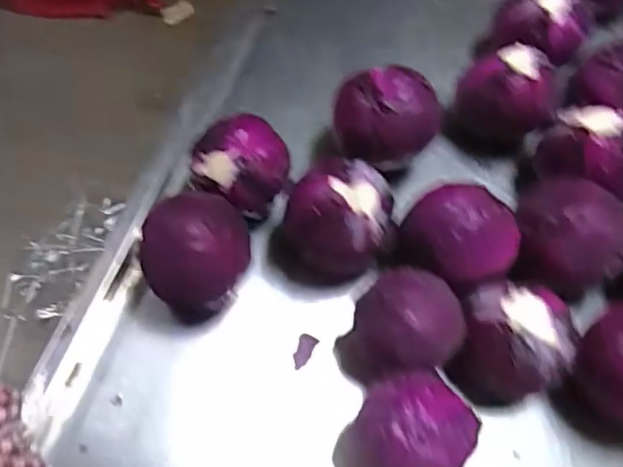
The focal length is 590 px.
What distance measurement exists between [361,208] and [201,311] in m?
0.174

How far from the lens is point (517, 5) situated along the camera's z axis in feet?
2.367

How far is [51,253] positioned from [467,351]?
3.636ft

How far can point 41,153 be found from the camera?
1587mm

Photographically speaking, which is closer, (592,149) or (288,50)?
(592,149)

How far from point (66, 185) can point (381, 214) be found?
49.75 inches

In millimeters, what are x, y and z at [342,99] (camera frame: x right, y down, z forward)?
(33, -145, 638)

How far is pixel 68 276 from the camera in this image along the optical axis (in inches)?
53.51

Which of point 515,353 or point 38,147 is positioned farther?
point 38,147

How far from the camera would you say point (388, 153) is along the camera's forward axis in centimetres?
63.1

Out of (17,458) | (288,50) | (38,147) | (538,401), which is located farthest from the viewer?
(38,147)

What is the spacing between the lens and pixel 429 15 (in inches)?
31.74

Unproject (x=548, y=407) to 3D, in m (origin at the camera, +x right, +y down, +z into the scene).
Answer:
(0.222, 0.164, 0.573)

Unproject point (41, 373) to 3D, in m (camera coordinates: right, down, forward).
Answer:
(-0.231, 0.120, 0.485)

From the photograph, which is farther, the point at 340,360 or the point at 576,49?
the point at 576,49

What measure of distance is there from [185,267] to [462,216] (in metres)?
0.251

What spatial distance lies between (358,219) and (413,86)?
17.4 cm

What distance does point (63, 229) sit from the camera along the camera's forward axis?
149.8 centimetres

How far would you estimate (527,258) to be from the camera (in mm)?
631

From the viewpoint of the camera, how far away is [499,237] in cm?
54.4

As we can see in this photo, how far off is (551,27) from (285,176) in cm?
40.5

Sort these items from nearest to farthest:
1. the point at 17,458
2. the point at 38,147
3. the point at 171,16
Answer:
1. the point at 17,458
2. the point at 38,147
3. the point at 171,16

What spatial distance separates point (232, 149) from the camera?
1.805ft
